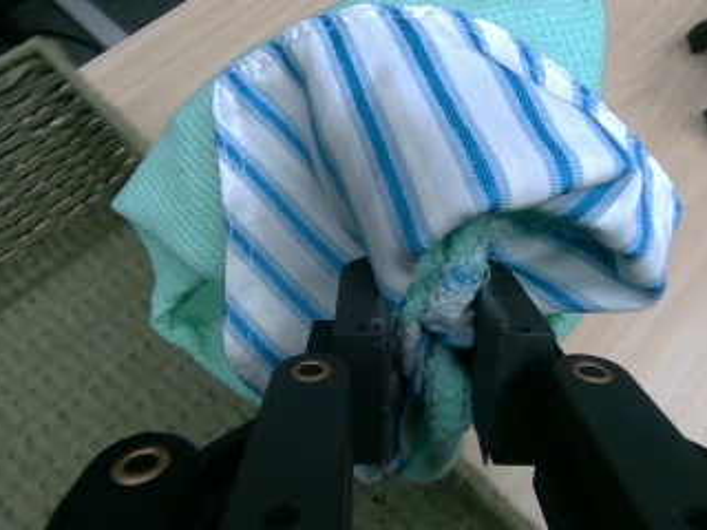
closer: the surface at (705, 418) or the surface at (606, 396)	the surface at (606, 396)
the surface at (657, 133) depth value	35.0cm
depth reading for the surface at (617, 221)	8.4cm
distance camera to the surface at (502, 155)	8.1cm
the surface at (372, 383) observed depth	7.9cm
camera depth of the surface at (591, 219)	8.4cm
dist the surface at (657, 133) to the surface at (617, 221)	33.7cm
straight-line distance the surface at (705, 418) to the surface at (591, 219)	26.3cm
